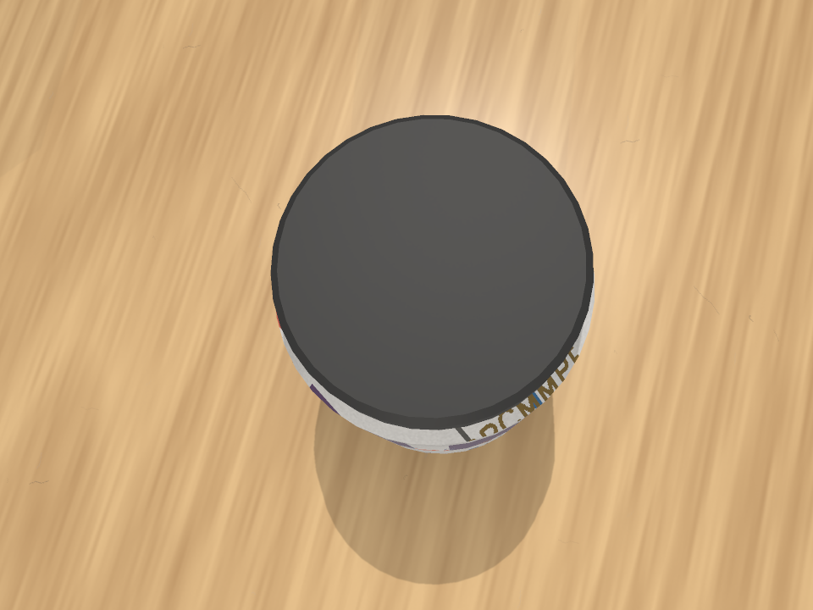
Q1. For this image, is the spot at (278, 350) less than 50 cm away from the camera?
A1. Yes.

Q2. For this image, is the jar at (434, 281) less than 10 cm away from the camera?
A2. No.

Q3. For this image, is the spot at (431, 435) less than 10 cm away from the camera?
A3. No.

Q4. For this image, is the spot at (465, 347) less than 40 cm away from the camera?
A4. Yes.

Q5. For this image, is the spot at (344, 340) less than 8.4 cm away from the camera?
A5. No.

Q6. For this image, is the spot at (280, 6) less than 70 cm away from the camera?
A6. Yes.

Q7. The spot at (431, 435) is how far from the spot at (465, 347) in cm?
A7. 2.7 cm.

